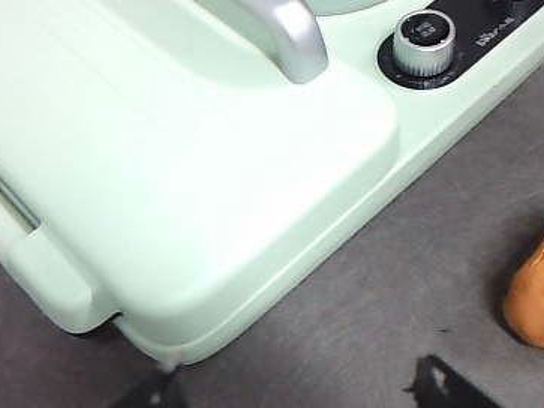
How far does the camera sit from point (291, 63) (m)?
0.335 m
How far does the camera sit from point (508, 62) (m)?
0.377 m
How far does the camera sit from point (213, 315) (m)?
0.305 m
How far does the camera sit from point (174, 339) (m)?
0.307 m
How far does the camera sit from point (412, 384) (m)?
0.342 m
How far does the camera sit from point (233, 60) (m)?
0.358 m
